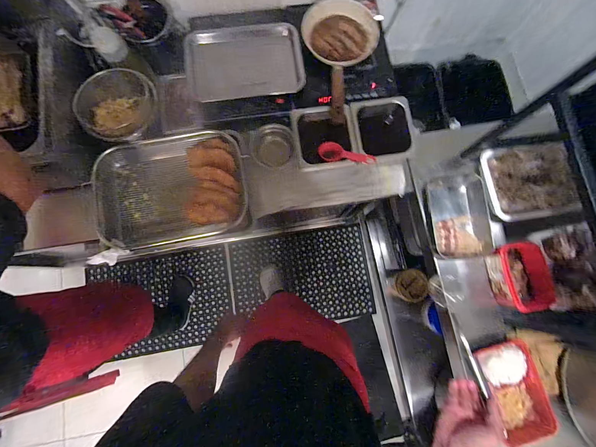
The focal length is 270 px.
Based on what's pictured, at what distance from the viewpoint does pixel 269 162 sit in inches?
30.61

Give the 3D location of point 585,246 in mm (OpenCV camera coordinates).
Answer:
(695, 56, 665)

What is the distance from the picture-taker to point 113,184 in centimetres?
72.6

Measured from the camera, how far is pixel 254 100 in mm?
752

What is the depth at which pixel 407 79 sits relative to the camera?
3.907ft

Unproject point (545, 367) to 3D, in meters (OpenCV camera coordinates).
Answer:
(0.632, 0.367, 0.701)

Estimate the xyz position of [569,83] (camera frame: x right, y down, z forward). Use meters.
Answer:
(0.531, -0.274, 0.536)

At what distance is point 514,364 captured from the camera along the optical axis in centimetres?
66.8

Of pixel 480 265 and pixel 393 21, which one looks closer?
pixel 480 265

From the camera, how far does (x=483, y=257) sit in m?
0.749

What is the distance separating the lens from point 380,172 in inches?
30.87

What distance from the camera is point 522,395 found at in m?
0.686

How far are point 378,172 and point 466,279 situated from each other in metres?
0.375

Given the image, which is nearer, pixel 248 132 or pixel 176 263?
pixel 248 132

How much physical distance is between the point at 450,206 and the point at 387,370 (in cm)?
112.7

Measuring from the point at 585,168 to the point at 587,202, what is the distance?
63mm

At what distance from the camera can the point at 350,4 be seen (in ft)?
2.622

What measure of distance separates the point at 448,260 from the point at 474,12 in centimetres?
98.8

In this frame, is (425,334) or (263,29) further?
(425,334)

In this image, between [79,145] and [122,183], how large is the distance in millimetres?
124

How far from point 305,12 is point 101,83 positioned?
0.603 metres

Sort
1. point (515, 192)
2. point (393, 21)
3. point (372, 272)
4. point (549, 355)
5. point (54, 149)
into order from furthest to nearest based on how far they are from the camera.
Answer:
point (372, 272)
point (393, 21)
point (515, 192)
point (549, 355)
point (54, 149)

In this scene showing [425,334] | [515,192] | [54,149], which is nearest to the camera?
[54,149]
